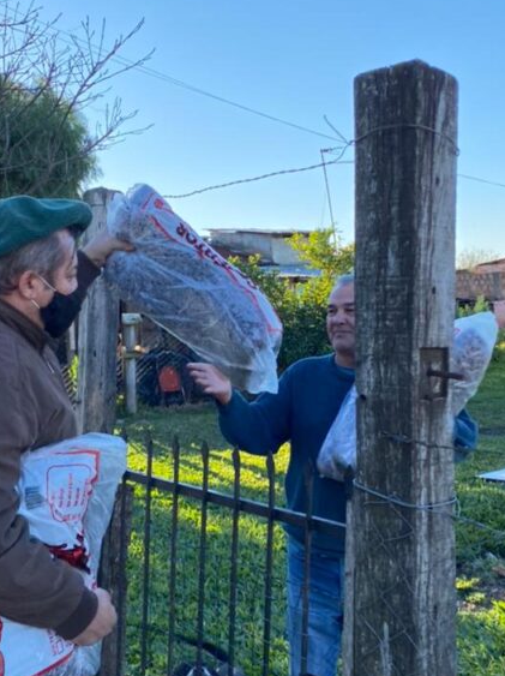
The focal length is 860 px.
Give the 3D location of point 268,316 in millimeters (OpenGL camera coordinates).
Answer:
(44, 59, -2403)

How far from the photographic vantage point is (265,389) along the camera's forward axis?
250 centimetres

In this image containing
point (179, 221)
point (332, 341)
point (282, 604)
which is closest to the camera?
point (179, 221)

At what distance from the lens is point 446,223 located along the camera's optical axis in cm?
159

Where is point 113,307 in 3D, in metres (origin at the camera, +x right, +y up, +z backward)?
(-0.43, 0.09, -2.65)

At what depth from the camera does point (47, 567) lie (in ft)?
5.44

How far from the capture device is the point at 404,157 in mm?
1552

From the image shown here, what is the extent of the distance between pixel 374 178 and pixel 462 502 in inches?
215

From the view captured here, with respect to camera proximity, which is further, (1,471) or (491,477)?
(491,477)

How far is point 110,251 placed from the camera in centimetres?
236

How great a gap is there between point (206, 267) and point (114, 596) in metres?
1.06

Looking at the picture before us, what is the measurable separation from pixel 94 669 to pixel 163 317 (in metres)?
0.95

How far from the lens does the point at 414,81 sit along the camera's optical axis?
1.56 m

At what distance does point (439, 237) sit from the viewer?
1.58 metres

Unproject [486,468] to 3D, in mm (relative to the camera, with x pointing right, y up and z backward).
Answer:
(2258, -1263, -8191)

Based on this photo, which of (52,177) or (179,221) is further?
(52,177)

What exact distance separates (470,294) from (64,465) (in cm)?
2431

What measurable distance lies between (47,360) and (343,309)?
3.27 ft

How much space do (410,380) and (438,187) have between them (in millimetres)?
353

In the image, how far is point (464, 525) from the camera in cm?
606

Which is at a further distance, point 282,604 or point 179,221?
point 282,604

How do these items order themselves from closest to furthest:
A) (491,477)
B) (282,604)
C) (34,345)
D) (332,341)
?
1. (34,345)
2. (332,341)
3. (282,604)
4. (491,477)

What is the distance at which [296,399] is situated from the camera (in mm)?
2740
